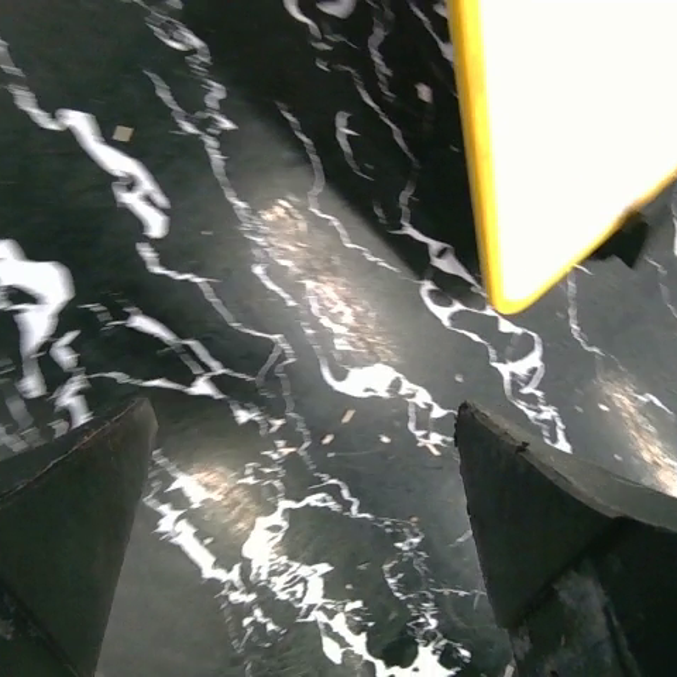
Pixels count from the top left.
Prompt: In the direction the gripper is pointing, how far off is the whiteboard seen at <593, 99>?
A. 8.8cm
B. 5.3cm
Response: A. 8.8cm

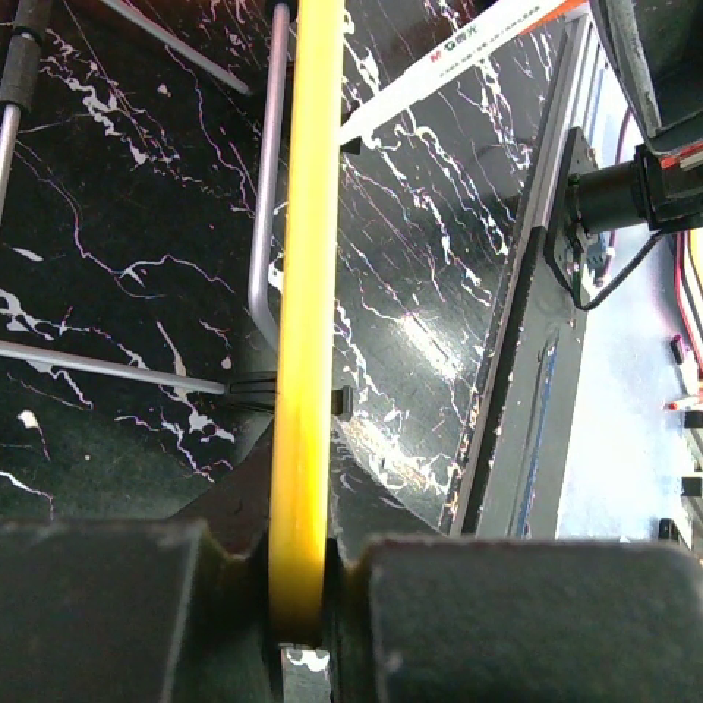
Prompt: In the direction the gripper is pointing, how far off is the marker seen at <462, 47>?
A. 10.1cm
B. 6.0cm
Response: A. 10.1cm

